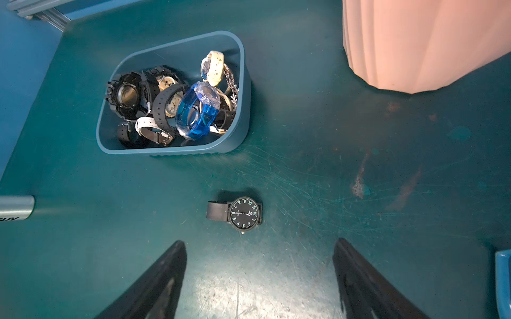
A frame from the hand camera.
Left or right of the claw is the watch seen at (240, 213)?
left
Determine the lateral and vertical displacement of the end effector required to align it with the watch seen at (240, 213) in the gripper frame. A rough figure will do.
2 cm left, 8 cm down
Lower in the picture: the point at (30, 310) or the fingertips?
the point at (30, 310)
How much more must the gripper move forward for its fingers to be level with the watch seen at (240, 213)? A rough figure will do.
approximately 11 cm
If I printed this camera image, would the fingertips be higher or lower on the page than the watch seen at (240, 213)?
lower
